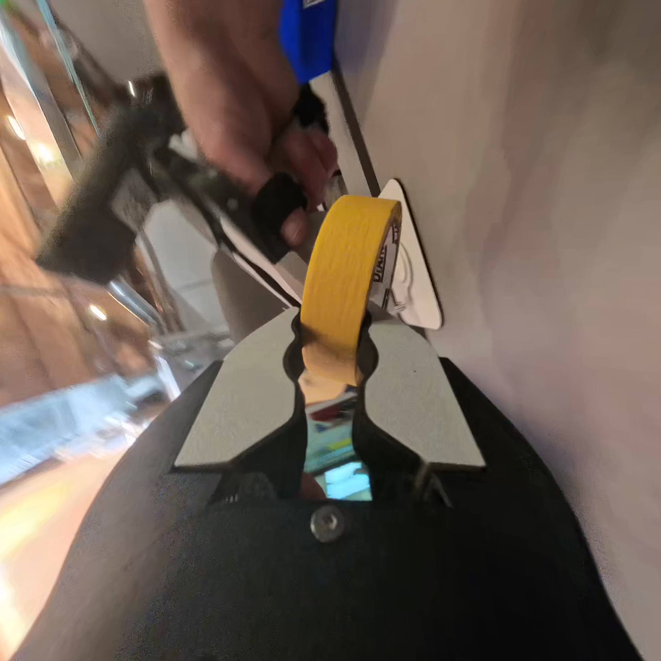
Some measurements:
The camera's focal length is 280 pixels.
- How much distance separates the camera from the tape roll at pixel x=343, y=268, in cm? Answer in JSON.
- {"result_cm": 10.5}
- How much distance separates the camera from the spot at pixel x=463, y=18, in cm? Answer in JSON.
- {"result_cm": 19.9}
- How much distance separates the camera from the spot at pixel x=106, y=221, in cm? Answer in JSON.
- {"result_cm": 15.9}
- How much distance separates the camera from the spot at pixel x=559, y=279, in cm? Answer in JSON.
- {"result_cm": 20.1}
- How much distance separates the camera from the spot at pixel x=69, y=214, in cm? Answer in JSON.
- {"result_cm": 14.9}
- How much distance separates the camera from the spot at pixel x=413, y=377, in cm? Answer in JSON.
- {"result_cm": 8.5}
